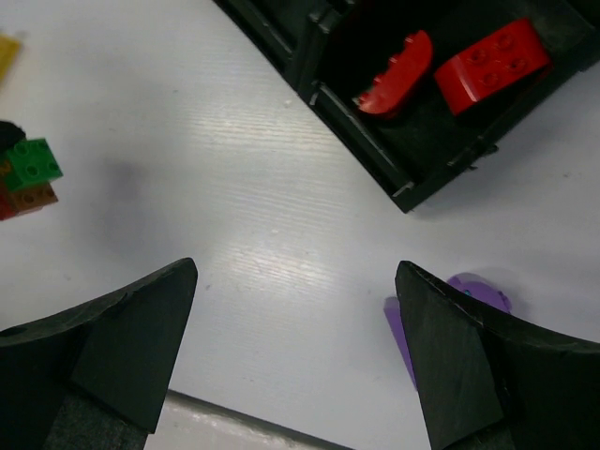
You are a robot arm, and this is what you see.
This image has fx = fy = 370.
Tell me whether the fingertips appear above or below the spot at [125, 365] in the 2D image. above
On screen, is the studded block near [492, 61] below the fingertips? no
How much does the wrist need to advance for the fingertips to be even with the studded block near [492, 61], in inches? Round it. 5
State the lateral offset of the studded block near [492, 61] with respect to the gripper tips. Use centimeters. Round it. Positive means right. 12
